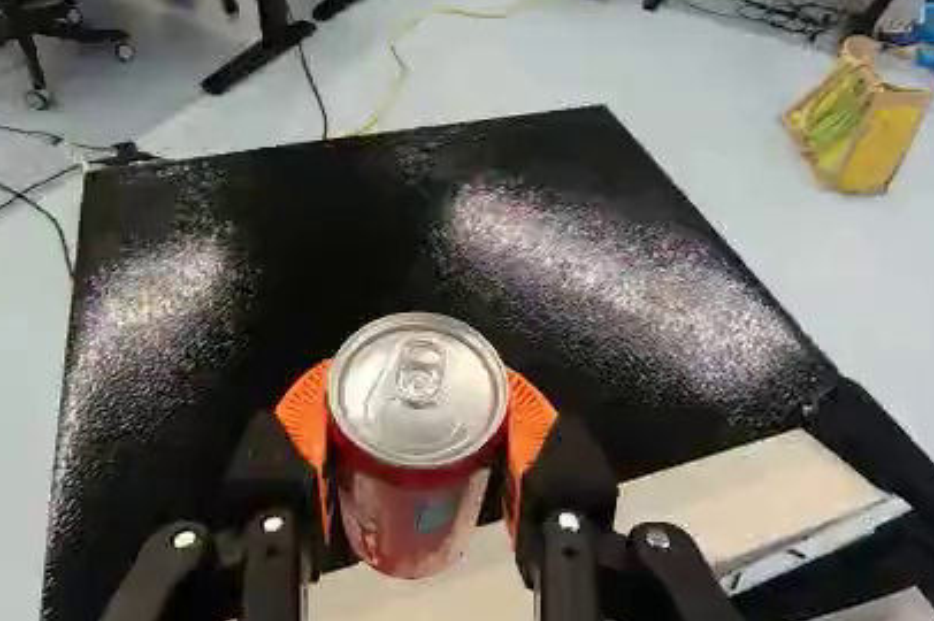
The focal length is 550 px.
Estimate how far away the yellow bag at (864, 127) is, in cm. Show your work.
Actual size ≈ 38.2 cm
Opposite edges: (816, 87), (901, 158)
Apparent size = √((901 − 816)² + (158 − 87)²) = 111 px
Distance from the camera = focal length × actual size ÷ apparent size = 550 × 38.2 ÷ 111 = 189.3 cm
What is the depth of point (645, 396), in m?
0.340
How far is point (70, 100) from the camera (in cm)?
184.0
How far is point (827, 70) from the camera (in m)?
2.349
